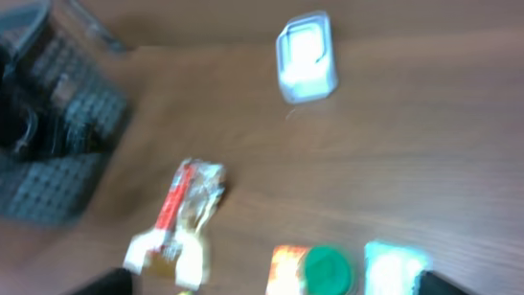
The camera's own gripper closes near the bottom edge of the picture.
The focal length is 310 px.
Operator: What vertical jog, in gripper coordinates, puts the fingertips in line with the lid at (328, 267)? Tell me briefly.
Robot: It's 18.9 centimetres down.
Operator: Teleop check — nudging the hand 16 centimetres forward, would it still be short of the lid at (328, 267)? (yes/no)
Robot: Yes.
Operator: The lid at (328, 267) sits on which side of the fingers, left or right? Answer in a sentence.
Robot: For alignment with the lid at (328, 267), the direction of travel is right.
